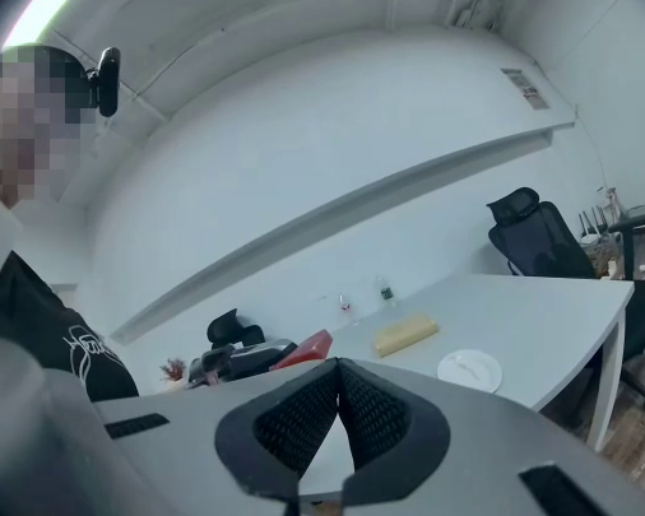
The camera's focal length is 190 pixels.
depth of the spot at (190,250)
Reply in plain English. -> Depth: 47.4 inches.
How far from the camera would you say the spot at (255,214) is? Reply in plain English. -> Estimated at 45.1 inches.
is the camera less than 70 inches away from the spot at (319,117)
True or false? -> True
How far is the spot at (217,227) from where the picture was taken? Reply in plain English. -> The spot at (217,227) sits about 46.5 inches away.
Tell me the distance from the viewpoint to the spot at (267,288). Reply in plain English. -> The camera is 49.5 inches from the spot at (267,288).
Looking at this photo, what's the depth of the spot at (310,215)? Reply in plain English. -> It's roughly 45.9 inches from the lens.
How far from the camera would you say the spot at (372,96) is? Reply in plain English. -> Close to 43.7 inches.
